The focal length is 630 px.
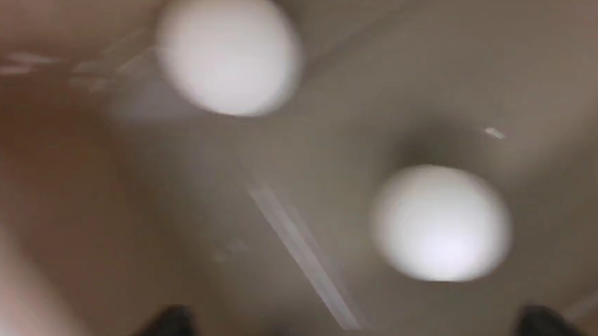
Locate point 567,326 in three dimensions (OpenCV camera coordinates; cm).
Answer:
(4.5, 2.6, 10.1)

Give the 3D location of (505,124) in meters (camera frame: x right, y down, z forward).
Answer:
(0.076, -0.016, 0.228)

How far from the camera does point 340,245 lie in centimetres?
22.8

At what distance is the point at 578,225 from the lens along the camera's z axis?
0.770ft

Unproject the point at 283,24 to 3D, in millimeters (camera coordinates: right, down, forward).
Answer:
(-5, -45, 199)

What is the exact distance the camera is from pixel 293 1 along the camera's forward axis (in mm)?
217

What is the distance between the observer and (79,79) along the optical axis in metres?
0.20

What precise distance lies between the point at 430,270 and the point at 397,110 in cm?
5.9

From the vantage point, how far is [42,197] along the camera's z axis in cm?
16.1

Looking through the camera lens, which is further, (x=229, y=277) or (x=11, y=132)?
(x=229, y=277)

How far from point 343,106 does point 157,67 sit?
0.06 metres

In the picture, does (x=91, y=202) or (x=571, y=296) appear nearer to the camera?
(x=91, y=202)

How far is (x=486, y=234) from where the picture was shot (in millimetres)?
201

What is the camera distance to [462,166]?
8.99 inches

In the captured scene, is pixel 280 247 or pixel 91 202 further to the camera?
pixel 280 247

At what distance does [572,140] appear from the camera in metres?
0.23

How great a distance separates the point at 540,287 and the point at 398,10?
0.12 meters

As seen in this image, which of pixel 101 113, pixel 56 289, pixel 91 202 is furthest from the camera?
pixel 101 113

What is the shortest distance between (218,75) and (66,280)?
74mm

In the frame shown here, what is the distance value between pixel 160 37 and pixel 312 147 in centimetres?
6.2

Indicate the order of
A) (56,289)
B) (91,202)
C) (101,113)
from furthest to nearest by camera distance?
(101,113), (91,202), (56,289)

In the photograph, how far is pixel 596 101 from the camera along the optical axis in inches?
9.04

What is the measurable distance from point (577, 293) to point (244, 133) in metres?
0.14
